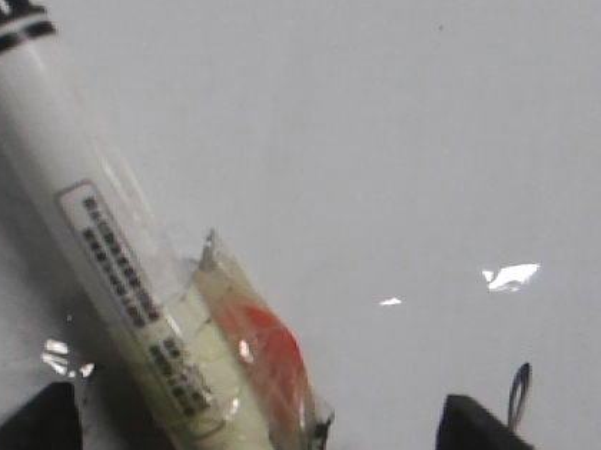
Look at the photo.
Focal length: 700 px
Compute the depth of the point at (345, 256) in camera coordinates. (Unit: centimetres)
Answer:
13.8
